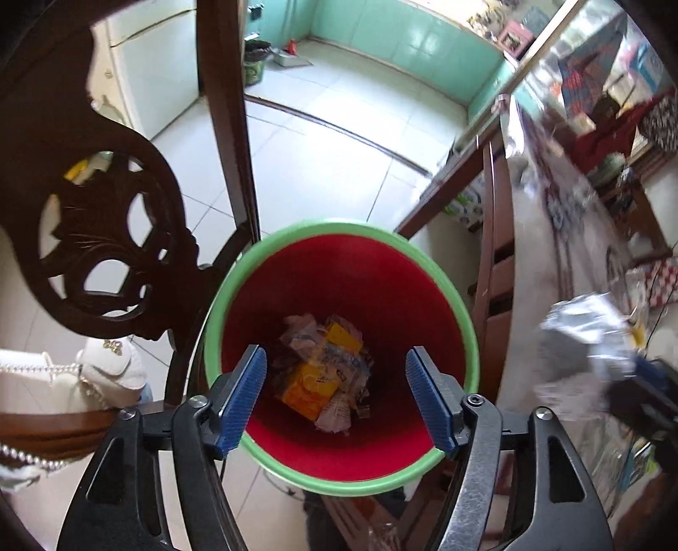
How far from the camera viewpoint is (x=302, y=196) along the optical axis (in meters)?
1.034

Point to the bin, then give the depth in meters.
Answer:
[339,231], 0.237 meters

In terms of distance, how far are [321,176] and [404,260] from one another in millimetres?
955

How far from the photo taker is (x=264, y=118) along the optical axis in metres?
1.151

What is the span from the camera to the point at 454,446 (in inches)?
2.42

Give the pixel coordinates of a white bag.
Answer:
(64,382)

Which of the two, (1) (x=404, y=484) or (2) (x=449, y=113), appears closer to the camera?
(1) (x=404, y=484)

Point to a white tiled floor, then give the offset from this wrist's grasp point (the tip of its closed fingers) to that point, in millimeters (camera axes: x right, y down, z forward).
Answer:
(318, 148), offset (-76, -663, 1021)

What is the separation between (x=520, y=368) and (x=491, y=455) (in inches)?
6.58

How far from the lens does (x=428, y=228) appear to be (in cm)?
113.0

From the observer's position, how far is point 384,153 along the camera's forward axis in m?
1.255

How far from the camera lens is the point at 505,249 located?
0.299 meters

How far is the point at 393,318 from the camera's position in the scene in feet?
1.086

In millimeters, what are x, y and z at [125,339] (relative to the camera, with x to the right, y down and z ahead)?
(-253, 74, 234)

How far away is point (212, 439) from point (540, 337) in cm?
24.3

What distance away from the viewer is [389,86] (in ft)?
5.249

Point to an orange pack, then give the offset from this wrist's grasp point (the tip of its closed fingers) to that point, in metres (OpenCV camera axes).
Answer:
(312, 382), offset (-0.028, 0.096, 0.179)

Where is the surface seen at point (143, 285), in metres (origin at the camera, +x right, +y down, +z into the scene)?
(-0.181, 0.007, 0.198)

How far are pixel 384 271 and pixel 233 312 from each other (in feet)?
0.523

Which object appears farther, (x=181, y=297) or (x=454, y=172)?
(x=454, y=172)

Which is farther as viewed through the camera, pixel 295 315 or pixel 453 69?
pixel 453 69
